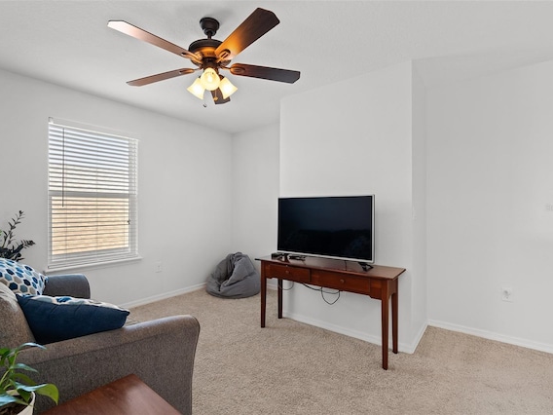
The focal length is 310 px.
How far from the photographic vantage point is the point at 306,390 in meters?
2.02

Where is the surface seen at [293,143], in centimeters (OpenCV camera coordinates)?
(18, -69, 334)

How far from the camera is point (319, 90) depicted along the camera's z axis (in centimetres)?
313

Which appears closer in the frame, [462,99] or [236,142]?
[462,99]

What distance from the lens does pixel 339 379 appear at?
2.15 meters

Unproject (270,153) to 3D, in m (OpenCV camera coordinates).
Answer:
(-0.10, -0.80, 4.55)

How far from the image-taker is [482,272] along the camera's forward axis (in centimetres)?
293

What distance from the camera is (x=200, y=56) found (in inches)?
77.7

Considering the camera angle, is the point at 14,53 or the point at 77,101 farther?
the point at 77,101

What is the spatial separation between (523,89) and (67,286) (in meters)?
4.19

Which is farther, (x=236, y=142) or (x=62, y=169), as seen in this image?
(x=236, y=142)

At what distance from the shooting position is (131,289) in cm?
366

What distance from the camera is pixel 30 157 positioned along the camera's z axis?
113 inches

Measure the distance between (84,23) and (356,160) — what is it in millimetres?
2363

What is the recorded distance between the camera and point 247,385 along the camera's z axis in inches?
81.3

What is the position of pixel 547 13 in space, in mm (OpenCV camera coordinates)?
(1722, -1235, 1995)

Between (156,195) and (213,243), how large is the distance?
3.95 feet

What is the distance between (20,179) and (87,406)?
8.80 ft

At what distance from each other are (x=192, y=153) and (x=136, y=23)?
93.7 inches

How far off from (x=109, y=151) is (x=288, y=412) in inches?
127

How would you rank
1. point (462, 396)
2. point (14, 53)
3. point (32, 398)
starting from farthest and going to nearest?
point (14, 53)
point (462, 396)
point (32, 398)

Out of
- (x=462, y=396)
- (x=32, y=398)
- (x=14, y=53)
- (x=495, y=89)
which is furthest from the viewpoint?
(x=495, y=89)

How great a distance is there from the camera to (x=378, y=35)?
2.22 metres
